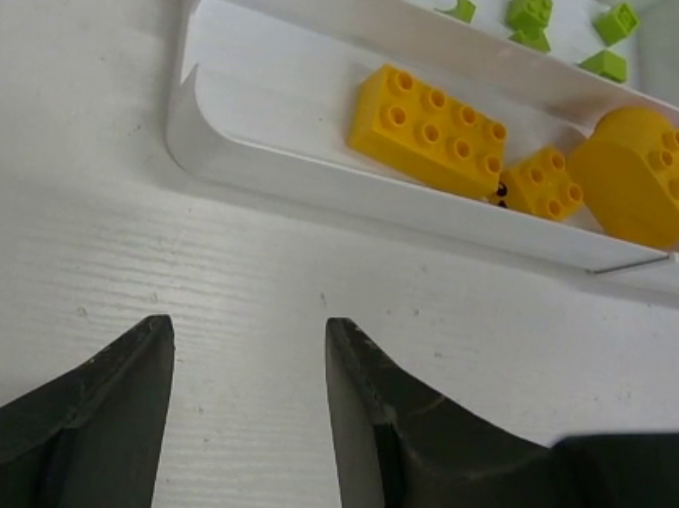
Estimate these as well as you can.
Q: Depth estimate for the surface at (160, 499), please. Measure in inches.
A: 7.8
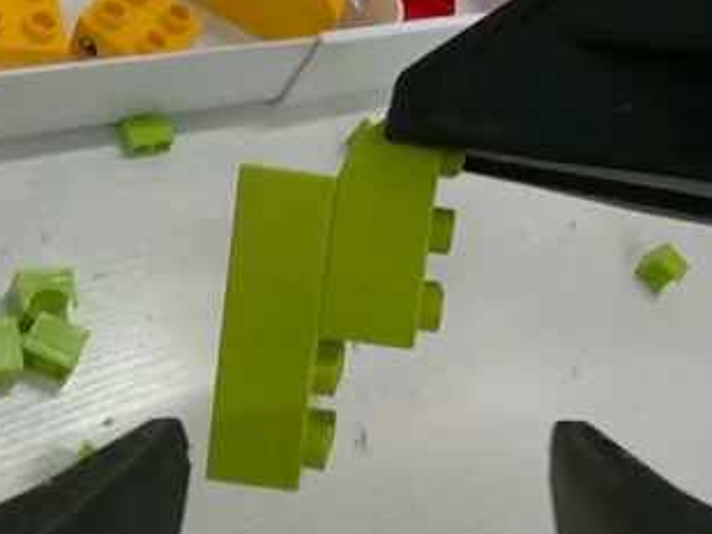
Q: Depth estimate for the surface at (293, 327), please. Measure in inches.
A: 6.9
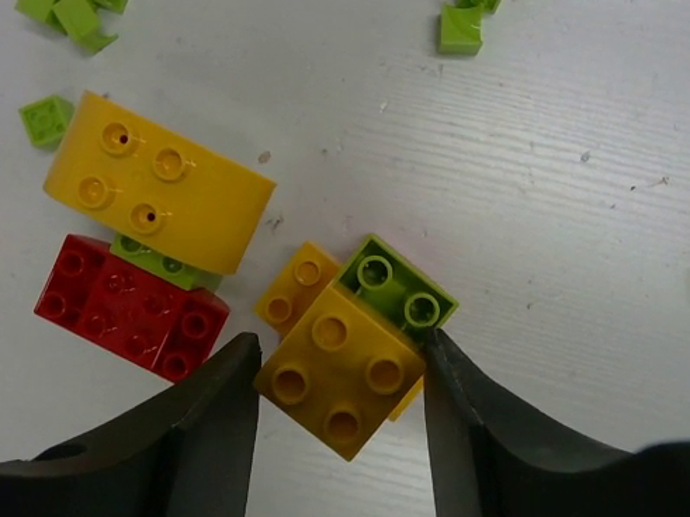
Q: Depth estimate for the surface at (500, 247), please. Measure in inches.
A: 8.8
